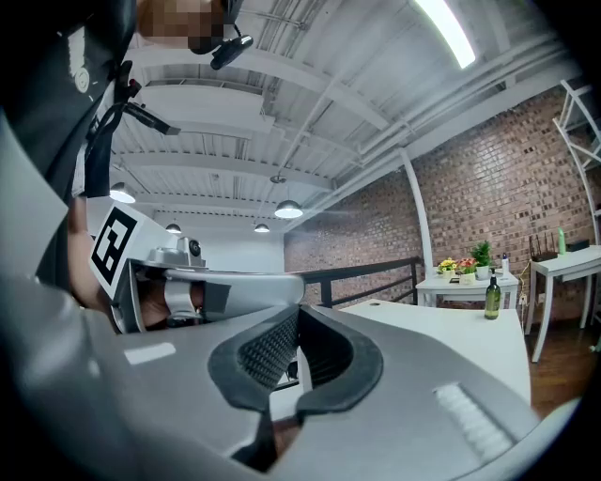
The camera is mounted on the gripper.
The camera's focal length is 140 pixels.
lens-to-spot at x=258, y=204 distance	4.16 meters
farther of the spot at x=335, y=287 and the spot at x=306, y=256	the spot at x=306, y=256
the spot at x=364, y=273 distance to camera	1.08 meters
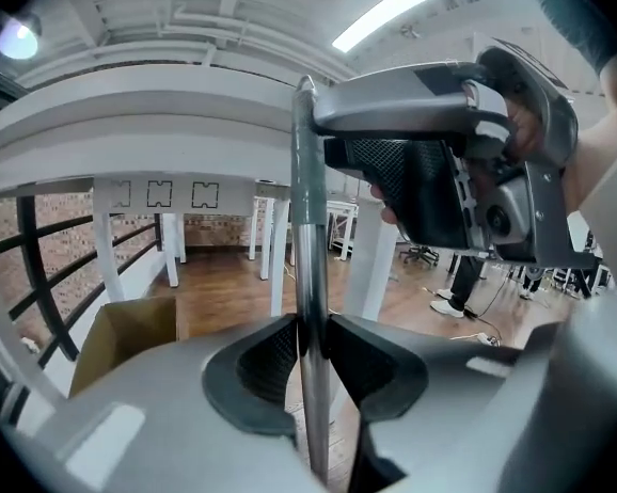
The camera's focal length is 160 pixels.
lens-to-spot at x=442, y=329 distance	0.81 meters
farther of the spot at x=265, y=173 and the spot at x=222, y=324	the spot at x=222, y=324
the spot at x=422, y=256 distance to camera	2.42 meters
